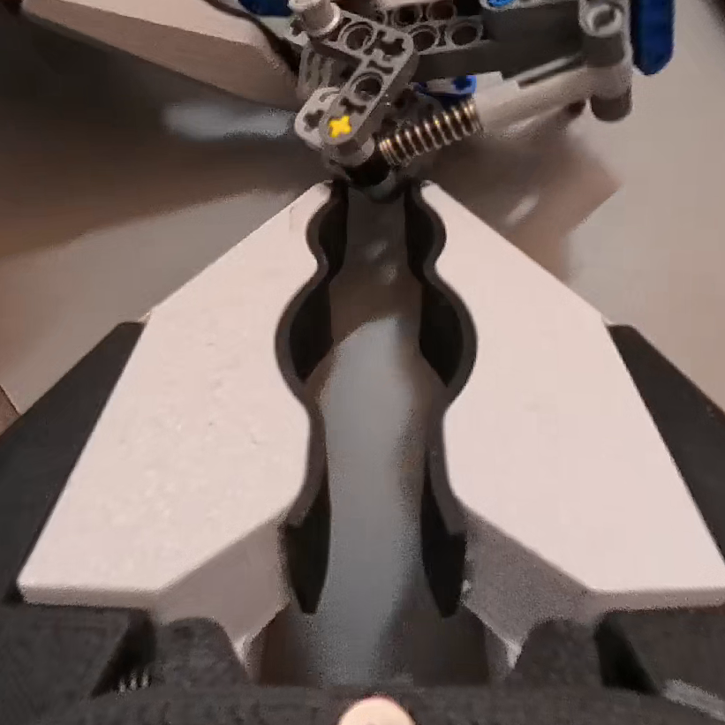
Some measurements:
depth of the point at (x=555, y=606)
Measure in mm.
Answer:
69 mm.
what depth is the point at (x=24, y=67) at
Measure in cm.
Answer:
17.7 cm.
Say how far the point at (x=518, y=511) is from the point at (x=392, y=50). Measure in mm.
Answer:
82 mm.
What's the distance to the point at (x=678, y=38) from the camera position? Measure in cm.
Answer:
17.1 cm.
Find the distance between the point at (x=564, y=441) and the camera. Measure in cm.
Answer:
7.9 cm.
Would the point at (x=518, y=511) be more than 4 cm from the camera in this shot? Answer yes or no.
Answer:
Yes.
